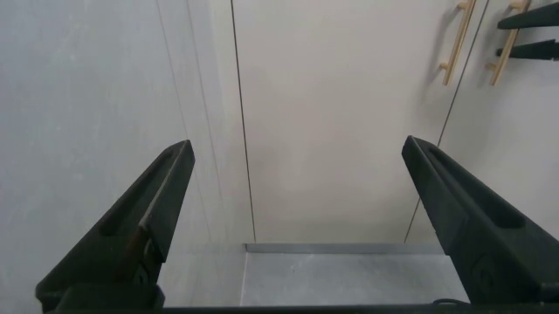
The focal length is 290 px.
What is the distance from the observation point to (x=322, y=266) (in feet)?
2.70

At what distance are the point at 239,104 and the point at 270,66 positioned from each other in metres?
0.09

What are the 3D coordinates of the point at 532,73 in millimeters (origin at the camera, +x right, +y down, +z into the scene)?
(478, -165, 526)

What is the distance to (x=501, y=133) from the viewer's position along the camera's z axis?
59.9cm

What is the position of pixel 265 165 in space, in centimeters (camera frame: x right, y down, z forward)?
(-2.7, 0.8, 62.4)

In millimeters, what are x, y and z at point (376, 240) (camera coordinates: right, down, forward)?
(273, 220, 790)

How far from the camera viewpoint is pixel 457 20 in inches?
18.42

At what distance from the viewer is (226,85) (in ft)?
1.70

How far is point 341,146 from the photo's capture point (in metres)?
0.60

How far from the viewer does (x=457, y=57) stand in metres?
0.48

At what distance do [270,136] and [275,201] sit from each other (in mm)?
183

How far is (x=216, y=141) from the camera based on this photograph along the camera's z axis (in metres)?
0.50

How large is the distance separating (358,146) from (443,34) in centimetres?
25.1

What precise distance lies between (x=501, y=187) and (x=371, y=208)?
31.4 centimetres

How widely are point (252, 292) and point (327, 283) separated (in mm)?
206

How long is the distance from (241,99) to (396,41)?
291 millimetres

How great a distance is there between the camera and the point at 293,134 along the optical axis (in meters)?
0.58

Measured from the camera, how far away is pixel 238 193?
0.67 meters
